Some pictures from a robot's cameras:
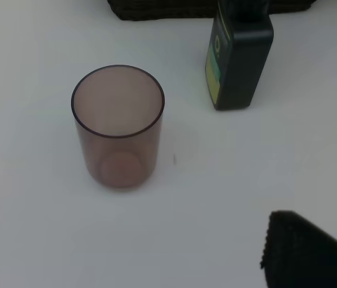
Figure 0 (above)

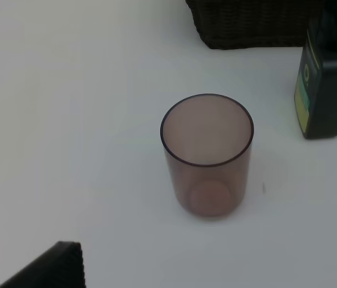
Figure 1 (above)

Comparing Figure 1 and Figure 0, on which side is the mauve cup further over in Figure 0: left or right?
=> left
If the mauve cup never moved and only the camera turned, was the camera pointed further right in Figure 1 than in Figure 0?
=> no
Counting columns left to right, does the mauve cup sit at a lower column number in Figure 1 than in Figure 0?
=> no
